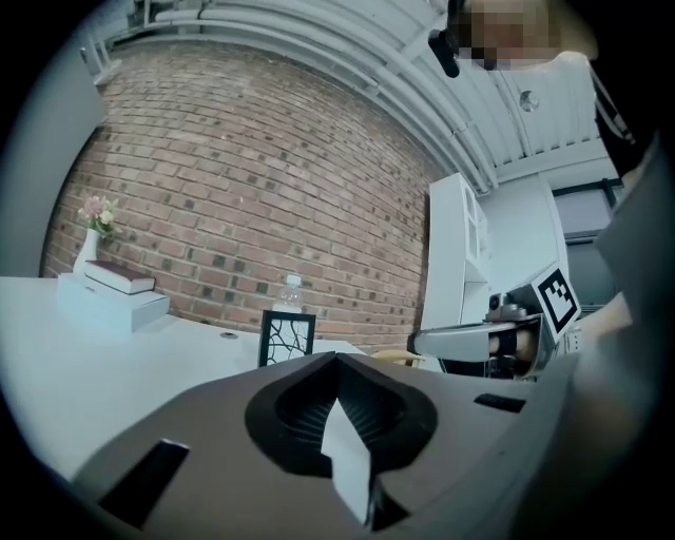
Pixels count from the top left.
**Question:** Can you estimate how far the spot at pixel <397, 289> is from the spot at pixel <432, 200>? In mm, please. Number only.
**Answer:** 757

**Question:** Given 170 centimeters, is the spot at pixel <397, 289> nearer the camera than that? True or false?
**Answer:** True.

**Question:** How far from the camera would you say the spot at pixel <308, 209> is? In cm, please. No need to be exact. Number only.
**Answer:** 68

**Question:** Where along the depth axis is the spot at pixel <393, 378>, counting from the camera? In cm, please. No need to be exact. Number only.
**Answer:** 7

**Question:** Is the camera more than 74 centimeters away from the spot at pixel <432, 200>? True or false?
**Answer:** True.

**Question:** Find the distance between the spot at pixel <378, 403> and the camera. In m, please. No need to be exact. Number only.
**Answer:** 0.06

